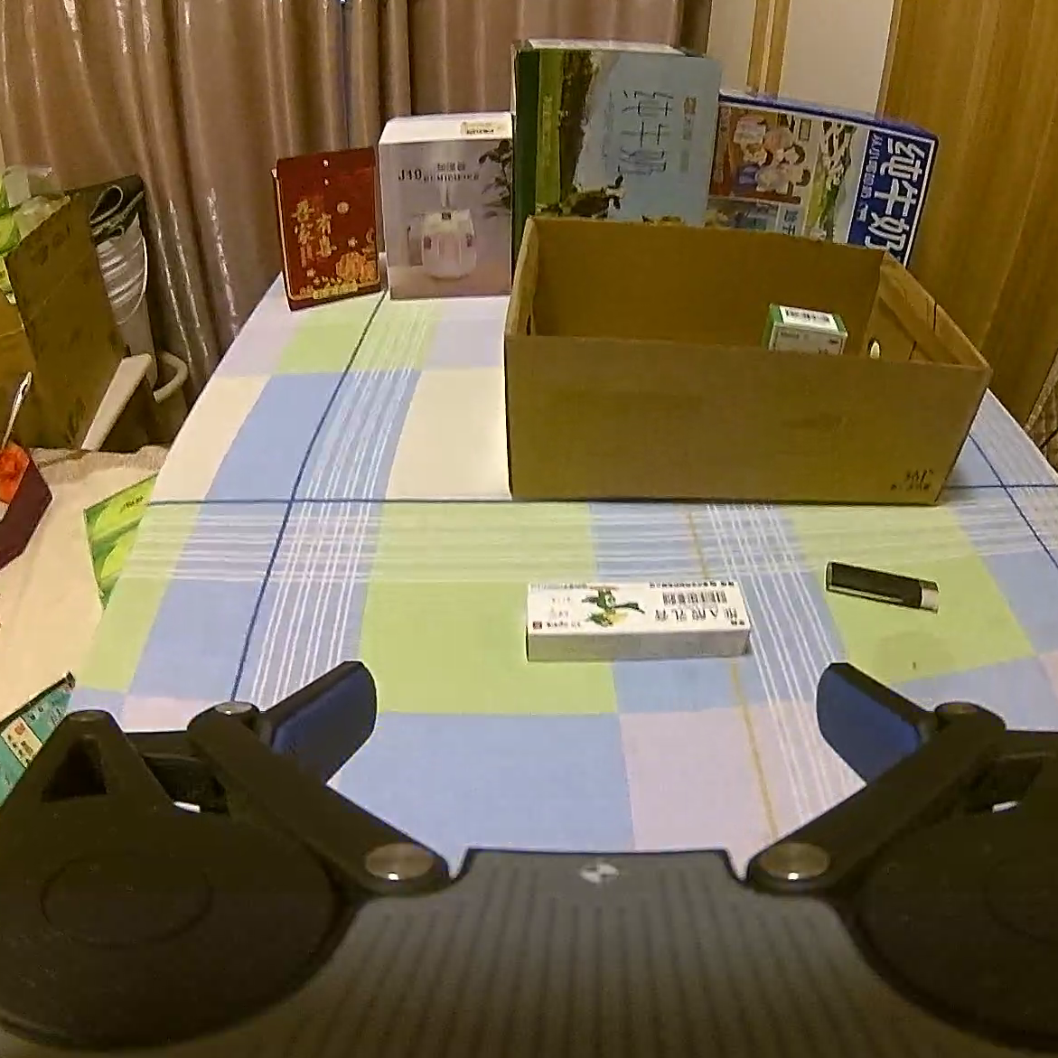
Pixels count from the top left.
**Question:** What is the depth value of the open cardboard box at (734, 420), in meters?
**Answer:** 0.428 meters

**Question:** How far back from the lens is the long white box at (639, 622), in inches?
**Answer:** 14.4 inches

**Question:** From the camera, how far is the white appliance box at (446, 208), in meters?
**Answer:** 0.618 meters

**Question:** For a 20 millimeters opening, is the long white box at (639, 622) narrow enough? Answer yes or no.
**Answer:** no

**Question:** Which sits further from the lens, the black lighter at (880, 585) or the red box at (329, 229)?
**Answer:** the red box

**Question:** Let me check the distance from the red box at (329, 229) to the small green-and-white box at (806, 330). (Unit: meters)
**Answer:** 0.484 meters

